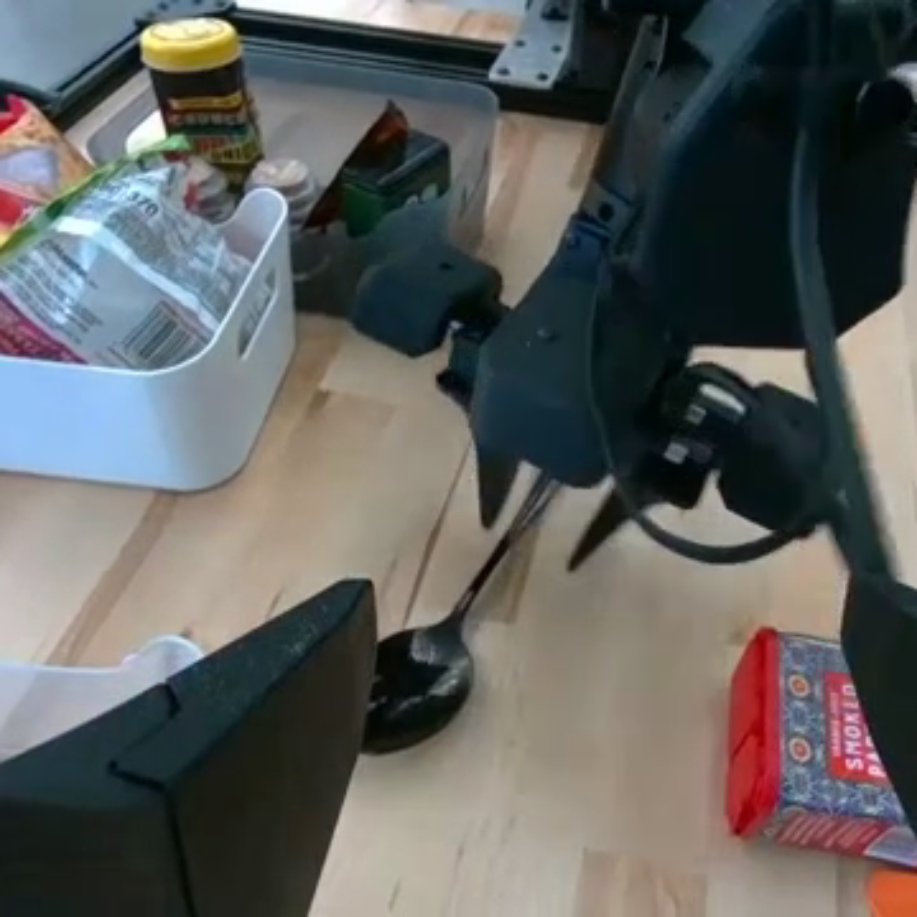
Question: how far is the hand from the red spice tin at <798, 739> at the finger tips
Report lengths in inches.
Answer: 7.6

